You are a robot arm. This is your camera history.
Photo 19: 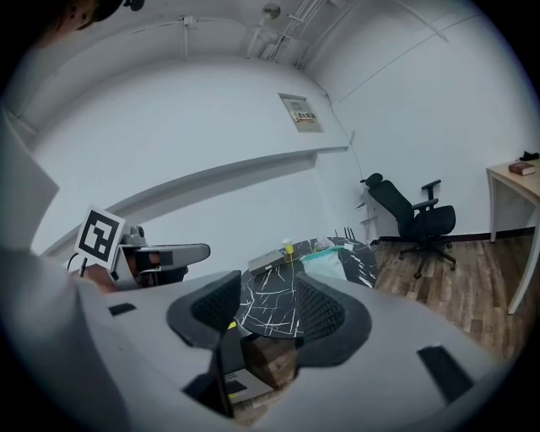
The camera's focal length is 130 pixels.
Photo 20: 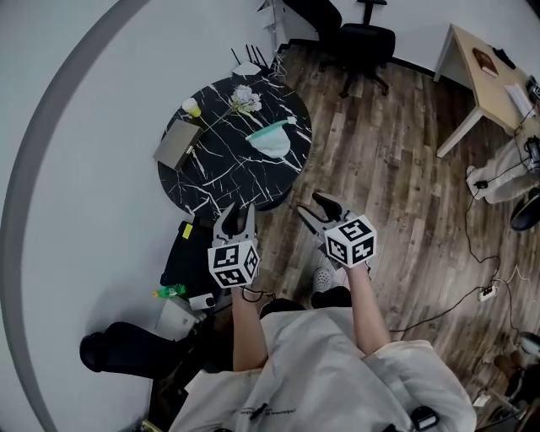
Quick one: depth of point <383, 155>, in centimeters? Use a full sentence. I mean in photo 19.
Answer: The image puts point <383, 155> at a depth of 115.0 cm.
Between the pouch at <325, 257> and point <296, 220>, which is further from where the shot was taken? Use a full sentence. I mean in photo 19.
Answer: Measured from the camera, the farther of point <296, 220> and the pouch at <325, 257> is point <296, 220>.
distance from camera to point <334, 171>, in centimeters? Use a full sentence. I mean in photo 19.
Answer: Along the camera's viewing axis, point <334, 171> is 132.0 cm out.
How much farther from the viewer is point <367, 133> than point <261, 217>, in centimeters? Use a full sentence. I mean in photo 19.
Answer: Point <367, 133> is farther from the camera than point <261, 217> by 17.2 cm.
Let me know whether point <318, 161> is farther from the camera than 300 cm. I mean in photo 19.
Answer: No
